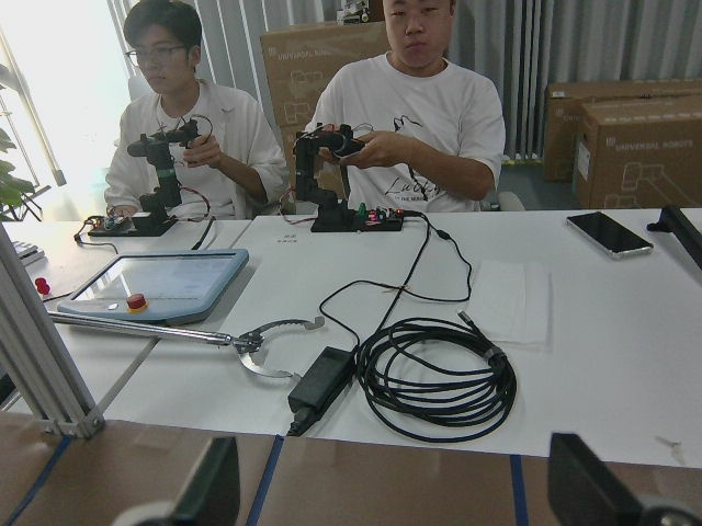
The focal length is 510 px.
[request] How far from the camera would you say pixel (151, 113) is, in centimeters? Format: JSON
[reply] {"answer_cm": 153.0}
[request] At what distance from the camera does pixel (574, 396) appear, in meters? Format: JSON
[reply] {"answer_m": 0.639}
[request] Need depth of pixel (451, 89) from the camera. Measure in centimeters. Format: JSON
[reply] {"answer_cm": 137.4}
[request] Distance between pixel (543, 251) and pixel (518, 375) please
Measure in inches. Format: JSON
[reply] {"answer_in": 13.2}
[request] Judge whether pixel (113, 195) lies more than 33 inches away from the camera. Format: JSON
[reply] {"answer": true}
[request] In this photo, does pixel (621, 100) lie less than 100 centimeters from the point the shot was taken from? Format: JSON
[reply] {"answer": false}
